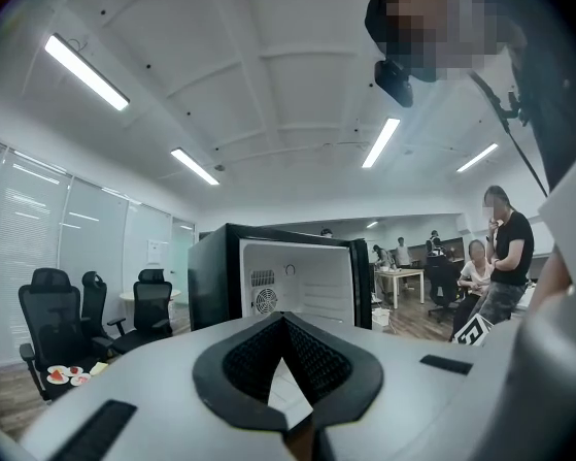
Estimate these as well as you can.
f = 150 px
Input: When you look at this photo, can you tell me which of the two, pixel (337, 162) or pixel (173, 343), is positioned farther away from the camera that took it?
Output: pixel (337, 162)
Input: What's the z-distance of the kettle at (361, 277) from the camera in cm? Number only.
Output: no kettle in this image
